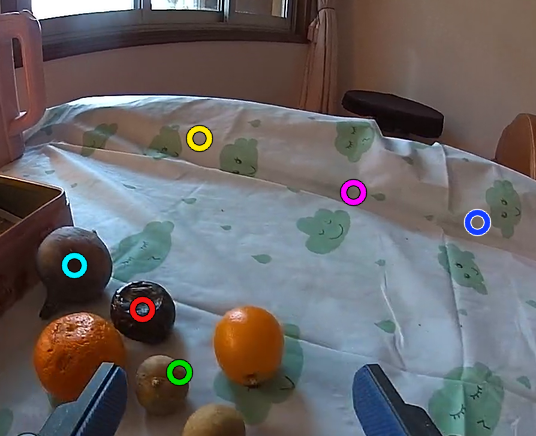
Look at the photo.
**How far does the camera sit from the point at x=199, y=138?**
15.9 inches

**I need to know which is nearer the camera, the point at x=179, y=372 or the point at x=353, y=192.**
The point at x=179, y=372

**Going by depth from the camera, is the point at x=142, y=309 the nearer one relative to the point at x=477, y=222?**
Yep

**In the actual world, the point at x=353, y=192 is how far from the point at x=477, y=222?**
5.2 inches

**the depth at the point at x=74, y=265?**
7.4 inches

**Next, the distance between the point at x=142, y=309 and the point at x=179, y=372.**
1.8 inches

